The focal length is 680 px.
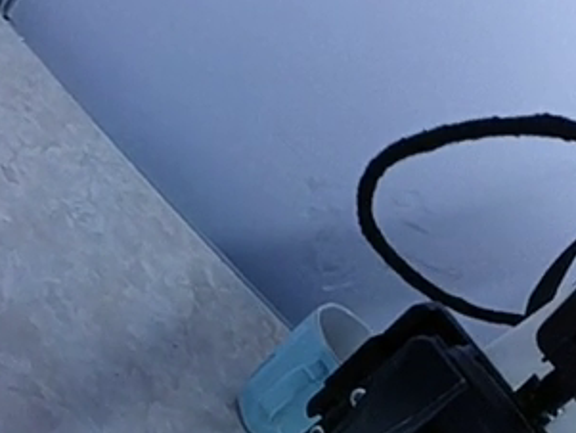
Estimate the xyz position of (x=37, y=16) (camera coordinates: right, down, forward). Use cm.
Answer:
(-31.9, -24.9, 78.9)

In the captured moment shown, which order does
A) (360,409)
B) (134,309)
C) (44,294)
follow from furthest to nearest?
(134,309)
(44,294)
(360,409)

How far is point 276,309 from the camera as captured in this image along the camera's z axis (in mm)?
784

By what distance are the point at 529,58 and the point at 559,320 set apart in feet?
1.754

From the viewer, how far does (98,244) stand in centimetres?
56.2

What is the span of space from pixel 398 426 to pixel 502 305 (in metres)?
0.580

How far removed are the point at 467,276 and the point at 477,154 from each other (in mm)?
134

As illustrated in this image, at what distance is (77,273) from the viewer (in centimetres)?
51.7

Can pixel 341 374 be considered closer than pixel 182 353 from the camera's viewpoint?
Yes

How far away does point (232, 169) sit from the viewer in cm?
76.0

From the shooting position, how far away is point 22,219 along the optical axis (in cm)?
50.9

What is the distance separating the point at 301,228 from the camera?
2.471 ft

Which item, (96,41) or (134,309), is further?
(96,41)

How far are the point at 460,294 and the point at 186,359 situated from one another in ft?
1.071

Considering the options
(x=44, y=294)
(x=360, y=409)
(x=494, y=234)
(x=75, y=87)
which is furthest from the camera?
(x=75, y=87)

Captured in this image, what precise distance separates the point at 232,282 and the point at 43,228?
0.220 metres

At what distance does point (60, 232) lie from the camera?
0.533 metres

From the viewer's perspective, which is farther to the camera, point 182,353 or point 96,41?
point 96,41

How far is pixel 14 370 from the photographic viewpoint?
40.2cm

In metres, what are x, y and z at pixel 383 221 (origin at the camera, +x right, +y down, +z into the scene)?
(0.103, 0.005, 0.724)

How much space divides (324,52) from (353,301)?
27.7 centimetres

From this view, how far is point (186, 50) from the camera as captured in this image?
74.3cm

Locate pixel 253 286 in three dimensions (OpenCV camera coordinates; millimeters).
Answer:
(-40, 81, 784)
